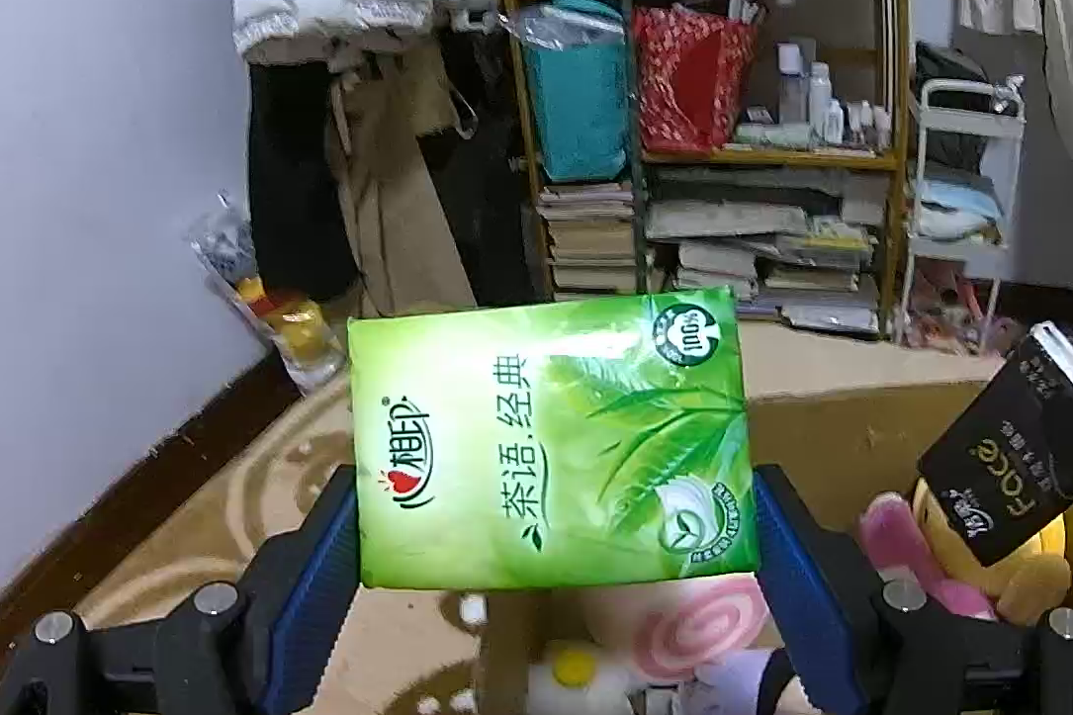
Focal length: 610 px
1. If the photo is cropped starting at the upper edge, would the yellow plush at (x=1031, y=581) be removed before the black packet at (x=988, y=470)?
no
2. If the green tissue pack were pushed sideways until it fit snugly against the yellow plush, which way would it travel in the photo, left or right?
right
3. Switching sharp focus from the yellow plush to the green tissue pack, should the focus distance move nearer or farther?
nearer
4. Moving leftward in the image from the yellow plush, is the gripper heading toward or away from the green tissue pack?
toward
5. If the green tissue pack and the yellow plush were towed in a line straight toward the camera, would the yellow plush be in front?
no
